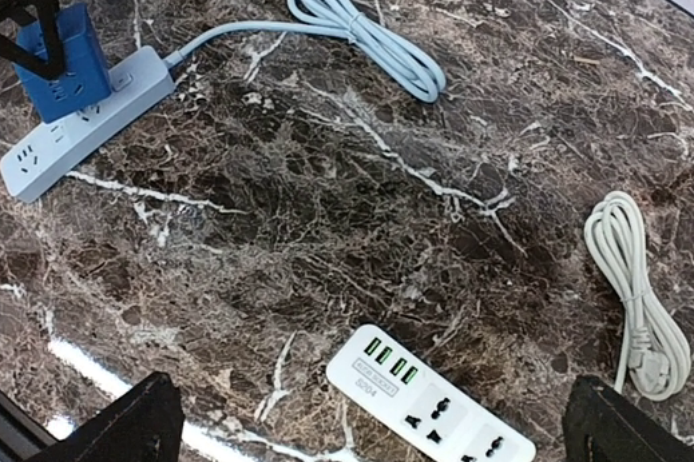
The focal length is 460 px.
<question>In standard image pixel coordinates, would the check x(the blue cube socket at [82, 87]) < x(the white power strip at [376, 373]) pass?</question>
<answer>Yes</answer>
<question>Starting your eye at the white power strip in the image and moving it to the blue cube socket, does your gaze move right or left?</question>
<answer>Left</answer>
